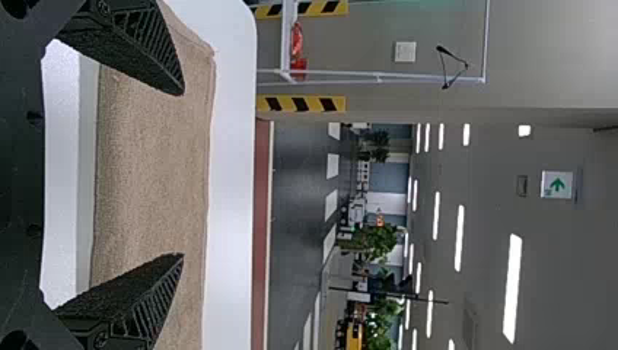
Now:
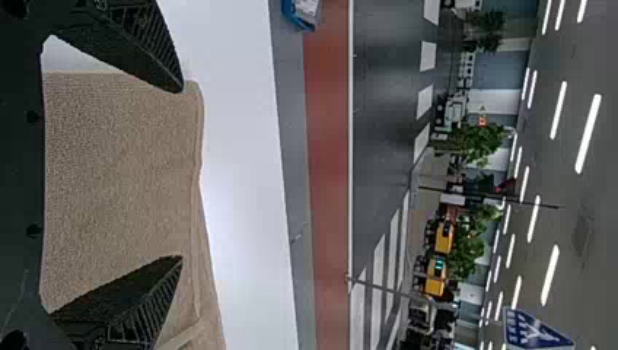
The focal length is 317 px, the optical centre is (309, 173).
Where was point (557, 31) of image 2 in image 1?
[427, 152]
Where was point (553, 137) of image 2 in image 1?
[435, 238]
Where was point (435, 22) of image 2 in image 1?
[337, 137]
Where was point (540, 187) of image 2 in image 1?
[431, 283]
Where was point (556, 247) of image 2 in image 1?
[451, 341]
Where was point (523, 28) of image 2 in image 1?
[403, 146]
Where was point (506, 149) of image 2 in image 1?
[400, 246]
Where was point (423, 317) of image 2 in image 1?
out of view
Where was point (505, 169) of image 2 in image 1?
[401, 265]
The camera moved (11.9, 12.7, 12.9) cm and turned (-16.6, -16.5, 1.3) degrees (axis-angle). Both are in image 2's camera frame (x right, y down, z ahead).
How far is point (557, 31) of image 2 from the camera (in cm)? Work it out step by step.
Match in image 1: (427, 152)
Lens distortion: small
With the camera's turn undone = (427, 152) rotated by (16.6, 16.5, -1.3) degrees = (560, 37)
Shift in y = 37 − 31 = 6 px, too small to triangulate
Depth ≈ 763.3 cm
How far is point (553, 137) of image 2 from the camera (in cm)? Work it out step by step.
Match in image 1: (435, 238)
Lens distortion: small
With the camera's turn undone = (435, 238) rotated by (16.6, 16.5, -1.3) degrees = (556, 143)
Shift in y = 143 − 137 = 6 px, too small to triangulate
Depth ≈ 666.4 cm
